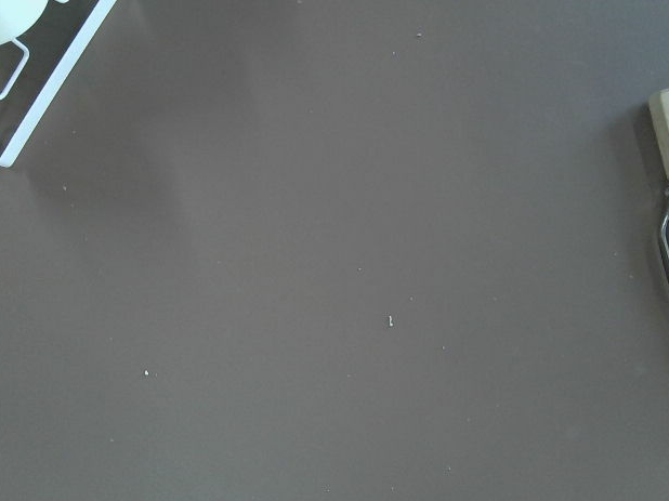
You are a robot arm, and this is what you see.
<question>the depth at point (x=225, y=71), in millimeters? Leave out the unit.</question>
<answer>370</answer>
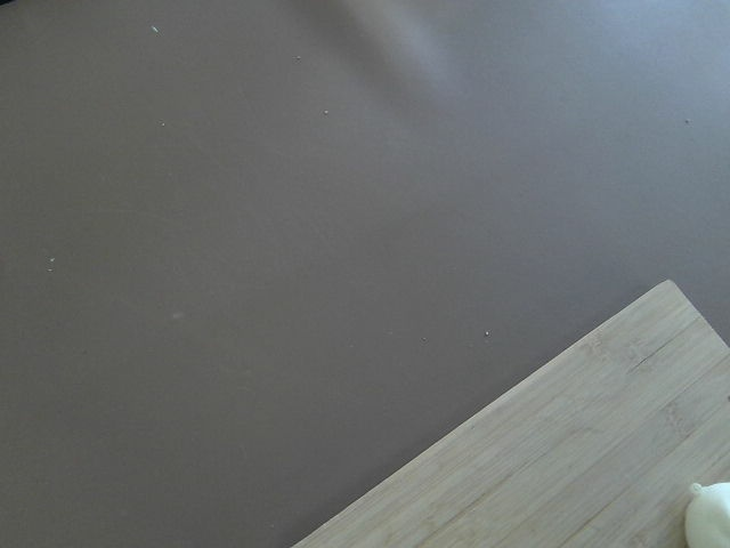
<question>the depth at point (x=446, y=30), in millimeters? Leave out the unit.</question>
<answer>468</answer>
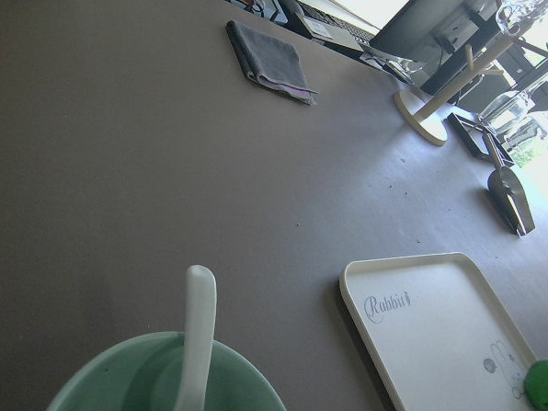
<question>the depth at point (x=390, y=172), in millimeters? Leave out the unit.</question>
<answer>659</answer>
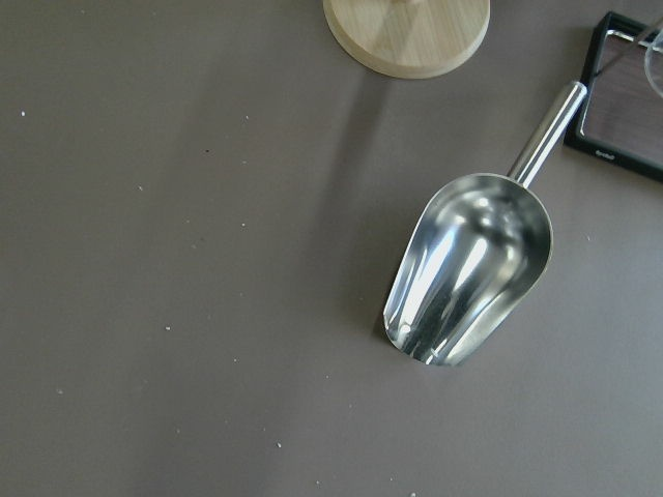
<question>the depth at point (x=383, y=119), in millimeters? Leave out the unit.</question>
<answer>406</answer>
